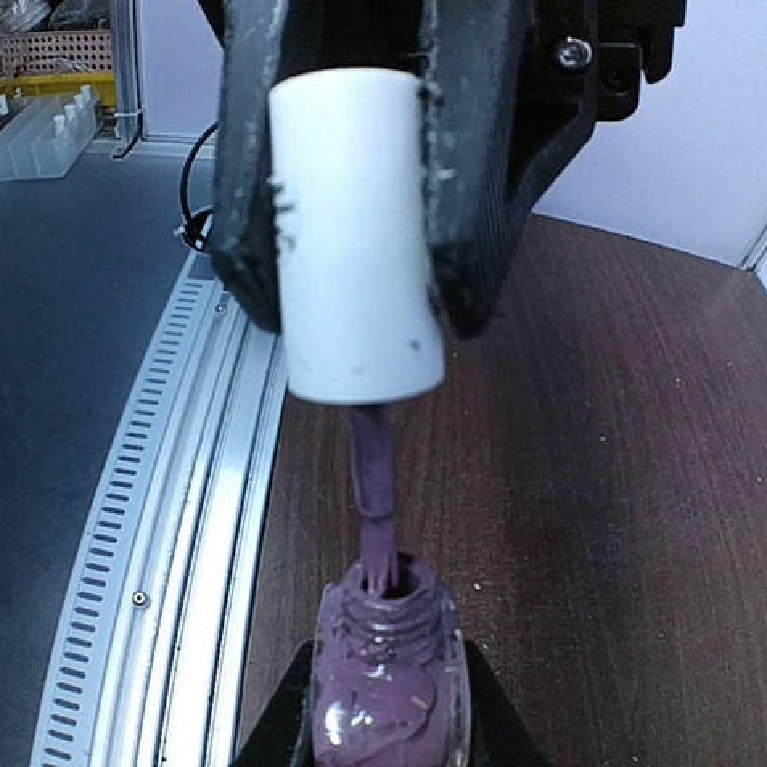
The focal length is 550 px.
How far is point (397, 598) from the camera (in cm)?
7.1
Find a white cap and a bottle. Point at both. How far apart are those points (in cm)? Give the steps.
White cap: pixel (364, 340), depth ≈ 4.8 cm
Bottle: pixel (389, 666), depth ≈ 6.6 cm
Difference in the image plane ≈ 4.2 cm
Depth difference = 6.6 - 4.8 = 1.8 cm
Distance = √(difference in the image plane² + depth difference²) = √(4.2² + 1.8²) = 4.6 cm
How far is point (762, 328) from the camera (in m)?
0.653
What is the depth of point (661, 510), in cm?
43.2
